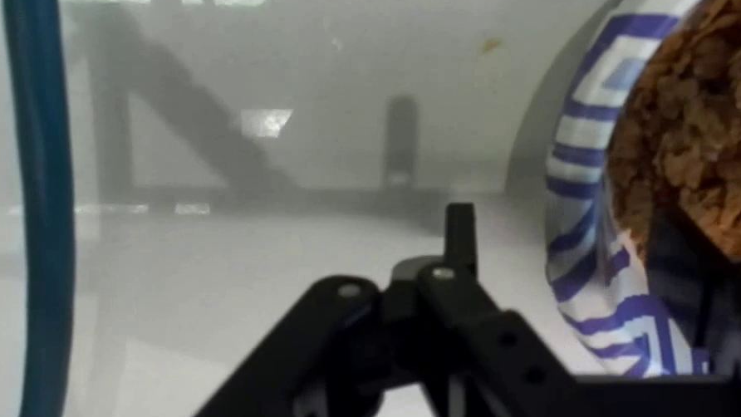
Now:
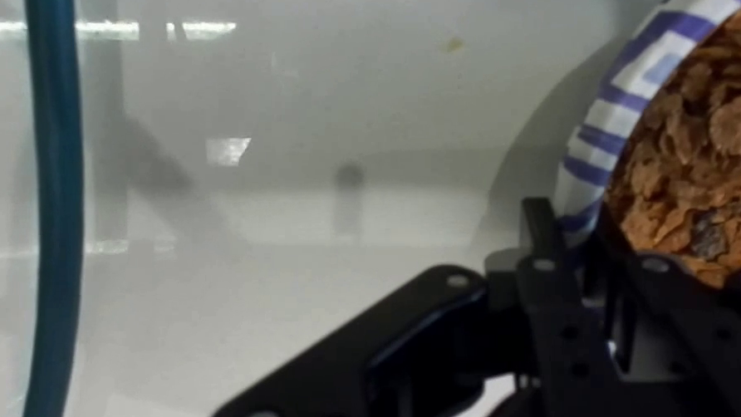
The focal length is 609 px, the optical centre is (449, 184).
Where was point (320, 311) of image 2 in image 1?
hidden
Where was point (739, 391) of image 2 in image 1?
on the gripper
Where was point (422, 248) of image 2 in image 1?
hidden
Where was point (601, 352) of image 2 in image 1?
on the gripper
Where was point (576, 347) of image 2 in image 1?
on the gripper
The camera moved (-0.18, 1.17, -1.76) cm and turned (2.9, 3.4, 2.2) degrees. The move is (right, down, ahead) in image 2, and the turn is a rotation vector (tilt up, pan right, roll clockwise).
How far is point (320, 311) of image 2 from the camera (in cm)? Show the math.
Match in image 1: hidden, so can't triangulate
Estimated depth ≈ 20.1 cm
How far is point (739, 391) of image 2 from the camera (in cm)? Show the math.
Match in image 1: it moves with the camera, so can't triangulate
Estimated depth ≈ 8.4 cm
